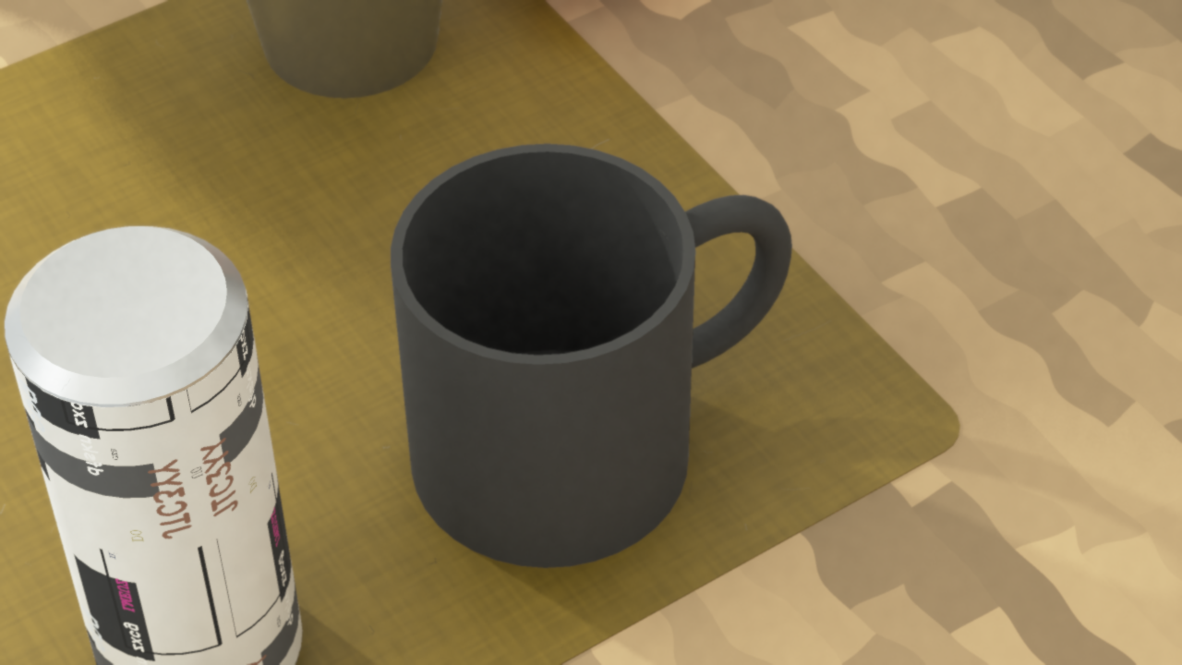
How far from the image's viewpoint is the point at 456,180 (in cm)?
63.5

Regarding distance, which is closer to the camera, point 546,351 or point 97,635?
point 97,635

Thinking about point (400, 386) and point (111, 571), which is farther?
point (400, 386)

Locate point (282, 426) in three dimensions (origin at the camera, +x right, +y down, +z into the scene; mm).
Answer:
(-86, 26, 685)

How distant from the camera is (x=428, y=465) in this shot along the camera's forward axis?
0.65 meters

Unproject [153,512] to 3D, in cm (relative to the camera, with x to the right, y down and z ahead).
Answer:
(-9.8, 4.0, 54.8)

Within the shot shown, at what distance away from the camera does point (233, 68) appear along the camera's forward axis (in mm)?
784

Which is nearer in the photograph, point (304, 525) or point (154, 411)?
point (154, 411)

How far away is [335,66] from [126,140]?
0.07 m

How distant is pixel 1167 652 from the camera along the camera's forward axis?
632 mm

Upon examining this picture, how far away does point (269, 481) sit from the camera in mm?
575

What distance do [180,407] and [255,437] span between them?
0.03 m

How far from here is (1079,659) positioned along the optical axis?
63.1cm

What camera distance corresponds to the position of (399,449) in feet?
2.23

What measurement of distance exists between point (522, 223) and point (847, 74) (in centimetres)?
16.7

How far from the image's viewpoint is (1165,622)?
2.095 feet

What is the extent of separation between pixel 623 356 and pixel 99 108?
0.25m
